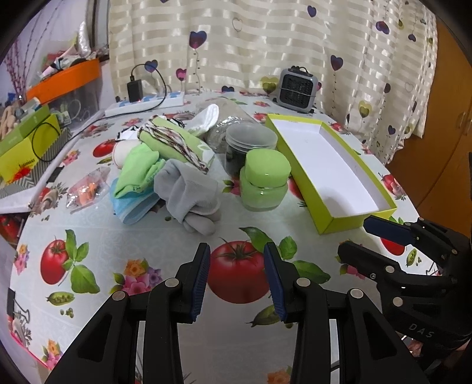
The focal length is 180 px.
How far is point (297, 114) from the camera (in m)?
0.490
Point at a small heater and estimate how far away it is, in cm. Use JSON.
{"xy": [295, 91], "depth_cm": 45.8}
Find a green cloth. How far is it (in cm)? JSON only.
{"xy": [141, 165], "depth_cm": 18.6}
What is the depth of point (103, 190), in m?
0.221
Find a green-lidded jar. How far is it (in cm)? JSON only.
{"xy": [264, 175], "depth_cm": 17.8}
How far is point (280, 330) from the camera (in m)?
0.130
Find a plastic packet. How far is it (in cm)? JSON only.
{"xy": [92, 187], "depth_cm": 20.2}
